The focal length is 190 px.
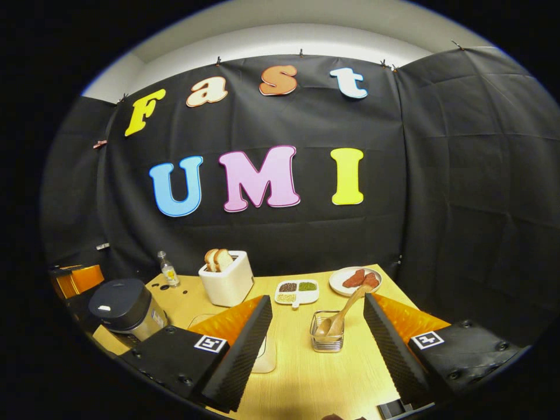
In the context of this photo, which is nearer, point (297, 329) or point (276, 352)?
point (276, 352)

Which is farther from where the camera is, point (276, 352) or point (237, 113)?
point (237, 113)

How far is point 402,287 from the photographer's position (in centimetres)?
87.2

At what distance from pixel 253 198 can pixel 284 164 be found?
22.5cm

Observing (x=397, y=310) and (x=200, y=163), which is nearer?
(x=397, y=310)

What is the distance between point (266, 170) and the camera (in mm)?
841

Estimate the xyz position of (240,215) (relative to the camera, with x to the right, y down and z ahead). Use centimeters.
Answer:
(-18.5, 2.8, 86.2)

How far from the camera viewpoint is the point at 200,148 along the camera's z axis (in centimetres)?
81.4

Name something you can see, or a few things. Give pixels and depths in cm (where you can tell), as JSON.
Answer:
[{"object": "light wooden spoon", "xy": [349, 303], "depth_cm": 34.4}, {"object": "pale wooden worktop", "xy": [314, 373]}, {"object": "small clear square chopstick holder", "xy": [328, 342]}]

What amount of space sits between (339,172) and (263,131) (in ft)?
1.418

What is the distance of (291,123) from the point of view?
81.8 centimetres

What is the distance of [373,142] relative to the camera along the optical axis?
2.751ft

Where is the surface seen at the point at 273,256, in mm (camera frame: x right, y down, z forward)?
(-35, 255, 887)

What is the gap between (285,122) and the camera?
816 mm

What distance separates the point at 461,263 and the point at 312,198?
824 millimetres

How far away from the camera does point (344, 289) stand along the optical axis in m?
0.580

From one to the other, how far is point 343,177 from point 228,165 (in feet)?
1.812

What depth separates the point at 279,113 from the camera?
809 millimetres
